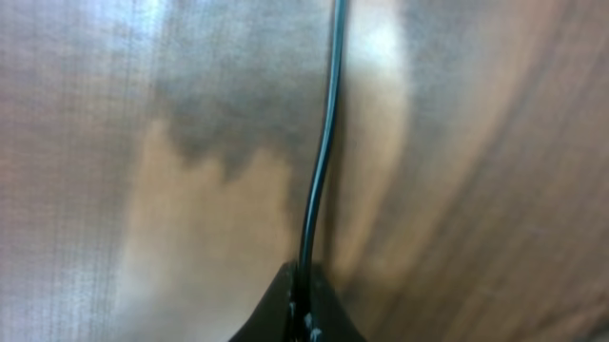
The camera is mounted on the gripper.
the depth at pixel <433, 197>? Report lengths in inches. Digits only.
3.7

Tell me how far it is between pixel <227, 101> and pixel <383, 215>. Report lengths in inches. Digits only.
2.3

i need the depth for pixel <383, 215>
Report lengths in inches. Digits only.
3.8

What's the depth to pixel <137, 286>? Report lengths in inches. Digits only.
4.1

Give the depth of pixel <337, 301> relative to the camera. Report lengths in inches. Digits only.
2.7

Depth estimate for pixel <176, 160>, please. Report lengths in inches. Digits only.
3.8

